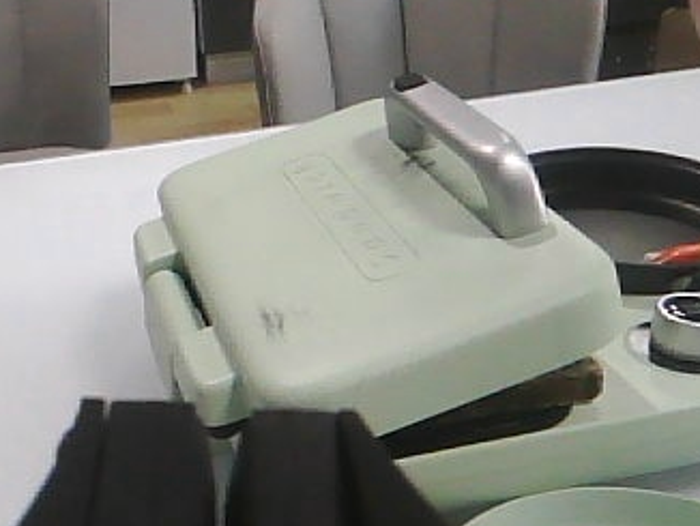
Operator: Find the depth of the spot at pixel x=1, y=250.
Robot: 0.746 metres, roughly.
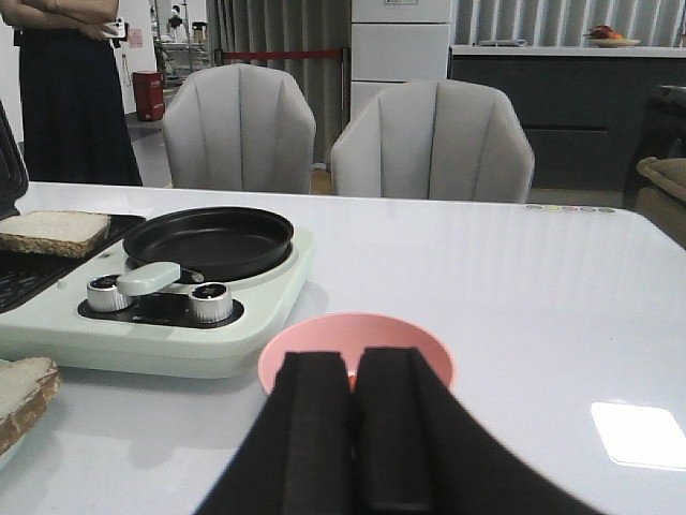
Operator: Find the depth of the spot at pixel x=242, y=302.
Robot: 0.437 metres, roughly.
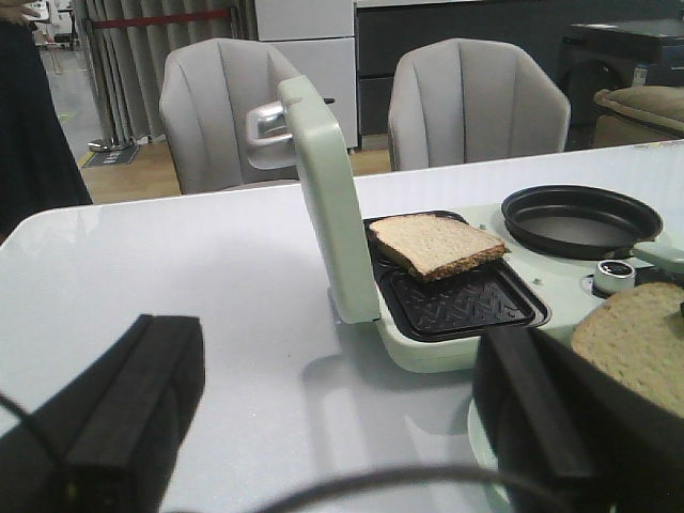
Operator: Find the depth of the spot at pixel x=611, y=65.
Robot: 2.024 metres, roughly.
